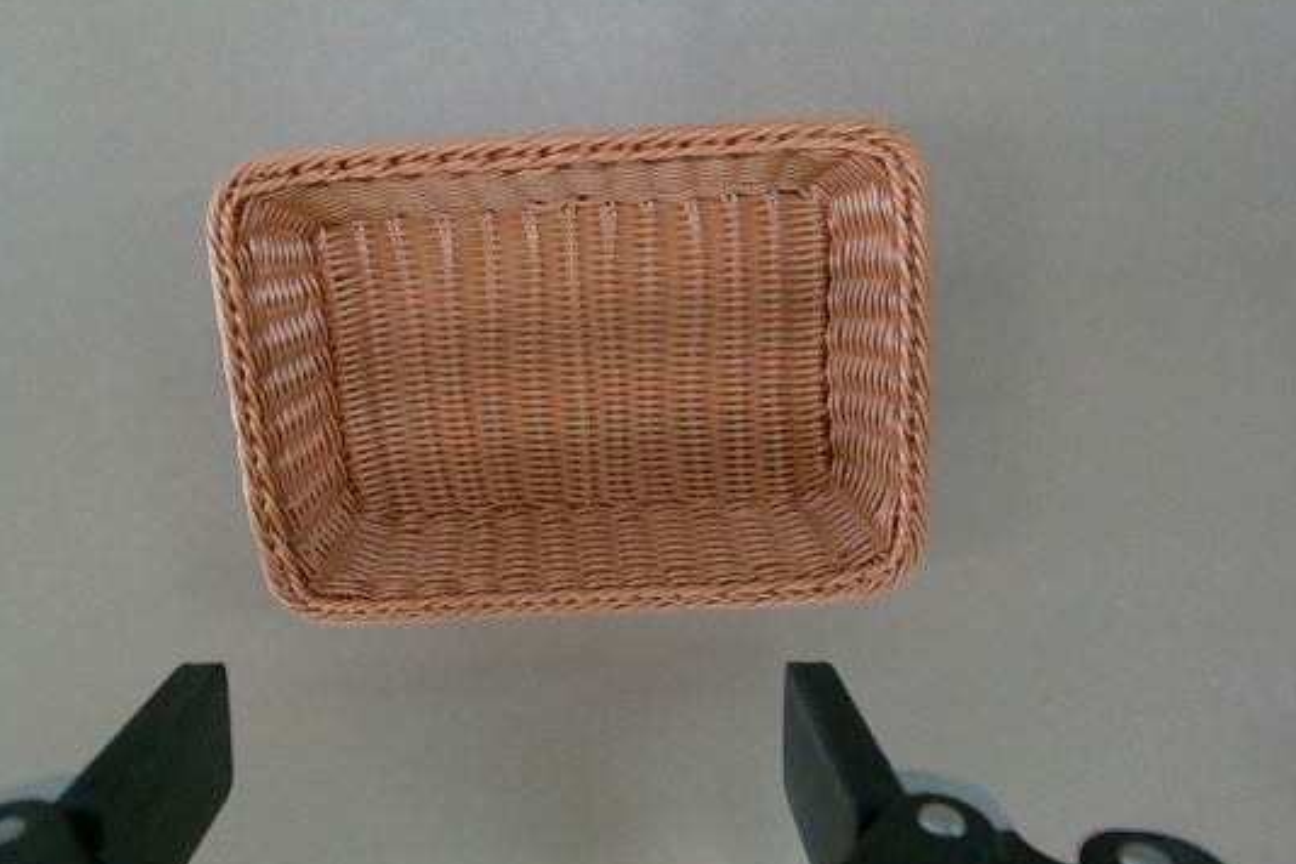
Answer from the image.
Q: I'm curious how wide the brown basket is.
A: 24.0 centimeters
Q: Measure longest side of the brown basket.
A: 33.6 centimeters
